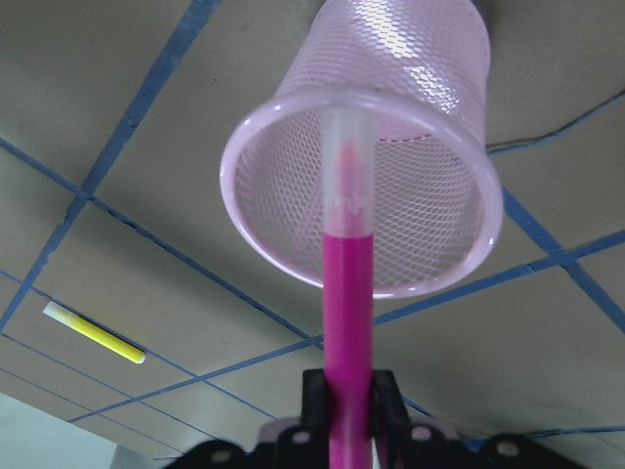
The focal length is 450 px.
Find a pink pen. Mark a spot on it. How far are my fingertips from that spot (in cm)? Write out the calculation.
Where the fingertips would meet: at (347, 398), depth ≈ 16.0 cm
Pink pen: at (346, 127), depth ≈ 12.0 cm
Forward = object depth − fingertip depth = 12.0 − 16.0 = -4.0 cm
Right of the fingertips ≈ -0.3 cm
Down from the fingertips ≈ -8.6 cm
Straight-line distance = √(forward² + right² + down²) = √((-4.0)² + (-0.3)² + (-8.6)²) = 9.5 cm
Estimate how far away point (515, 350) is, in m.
0.361
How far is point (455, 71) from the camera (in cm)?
14.3
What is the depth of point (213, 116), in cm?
25.8
